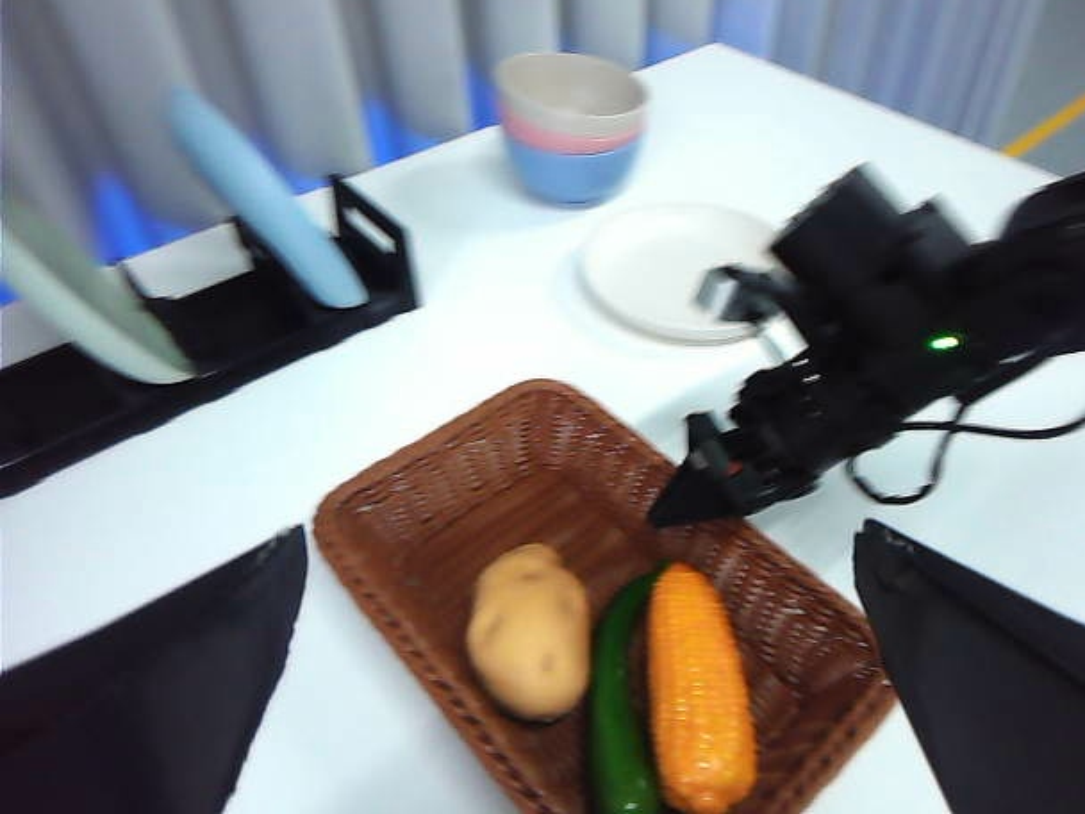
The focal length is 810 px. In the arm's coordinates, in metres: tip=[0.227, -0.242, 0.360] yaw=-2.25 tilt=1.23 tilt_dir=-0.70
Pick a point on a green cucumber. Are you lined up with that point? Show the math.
Green cucumber: pixel (616, 709)
Spot straight below the gripper: below the image
Error right in the image ≈ 0.027 m
Error up in the image ≈ 0.127 m
Image right, in the arm's axes = (cos(yaw), sin(yaw)) = (cos(-2.25), sin(-2.25)) = (-0.628, -0.778)
Image up, in the arm's axes = (-sin(yaw), cos(yaw)) = (0.778, -0.628)
Move = error right × image right + error up × image up = 0.027 × (-0.628, -0.778) + 0.127 × (0.778, -0.628) = (0.082, -0.101) m
Goal = tip + move = (0.227, -0.242) + (0.082, -0.101) = (0.309, -0.343) m
Length of the move = √(0.082² + (-0.101)²) = 0.130 m
Lined up (within 0.02 m)? 0.130 ≥ 0.02, so no
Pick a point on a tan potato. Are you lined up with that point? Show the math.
Tan potato: pixel (530, 629)
Spot straight below the gripper: below the image
Error right in the image ≈ -0.018 m
Error up in the image ≈ 0.158 m
Image right, in the arm's axes = (cos(yaw), sin(yaw)) = (cos(-2.25), sin(-2.25)) = (-0.628, -0.778)
Image up, in the arm's axes = (-sin(yaw), cos(yaw)) = (0.778, -0.628)
Move = error right × image right + error up × image up = -0.018 × (-0.628, -0.778) + 0.158 × (0.778, -0.628) = (0.134, -0.085) m
Goal = tip + move = (0.227, -0.242) + (0.134, -0.085) = (0.361, -0.327) m
Length of the move = √(0.134² + (-0.085)²) = 0.159 m
Lined up (within 0.02 m)? 0.159 ≥ 0.02, so no
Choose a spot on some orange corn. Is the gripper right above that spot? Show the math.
Orange corn: pixel (700, 689)
Spot straight below the gripper: below the image
Error right in the image ≈ 0.067 m
Error up in the image ≈ 0.126 m
Image right, in the arm's axes = (cos(yaw), sin(yaw)) = (cos(-2.25), sin(-2.25)) = (-0.628, -0.778)
Image up, in the arm's axes = (-sin(yaw), cos(yaw)) = (0.778, -0.628)
Move = error right × image right + error up × image up = 0.067 × (-0.628, -0.778) + 0.126 × (0.778, -0.628) = (0.056, -0.131) m
Goal = tip + move = (0.227, -0.242) + (0.056, -0.131) = (0.283, -0.373) m
Length of the move = √(0.056² + (-0.131)²) = 0.142 m
Lined up (within 0.02 m)? 0.142 ≥ 0.02, so no
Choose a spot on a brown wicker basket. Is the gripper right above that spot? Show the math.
Brown wicker basket: pixel (413, 495)
Spot straight below the gripper: below the image
Error right in the image ≈ -0.096 m
Error up in the image ≈ 0.261 m
Image right, in the arm's axes = (cos(yaw), sin(yaw)) = (cos(-2.25), sin(-2.25)) = (-0.628, -0.778)
Image up, in the arm's axes = (-sin(yaw), cos(yaw)) = (0.778, -0.628)
Move = error right × image right + error up × image up = -0.096 × (-0.628, -0.778) + 0.261 × (0.778, -0.628) = (0.263, -0.089) m
Goal = tip + move = (0.227, -0.242) + (0.263, -0.089) = (0.490, -0.331) m
Length of the move = √(0.263² + (-0.089)²) = 0.278 m
Lined up (within 0.02 m)? 0.278 ≥ 0.02, so no
